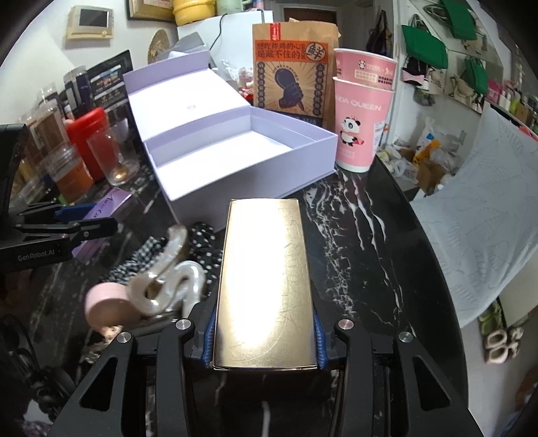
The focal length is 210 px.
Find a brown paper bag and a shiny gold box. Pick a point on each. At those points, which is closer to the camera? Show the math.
Brown paper bag: pixel (294, 55), depth ≈ 25.1 cm
Shiny gold box: pixel (264, 305), depth ≈ 8.8 cm
Comparison: 8.8 < 25.1
Closer: shiny gold box
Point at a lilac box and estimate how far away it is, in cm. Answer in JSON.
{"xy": [214, 149], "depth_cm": 34.6}
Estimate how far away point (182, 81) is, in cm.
36.3
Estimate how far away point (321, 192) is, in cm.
24.8
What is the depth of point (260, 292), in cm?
9.2
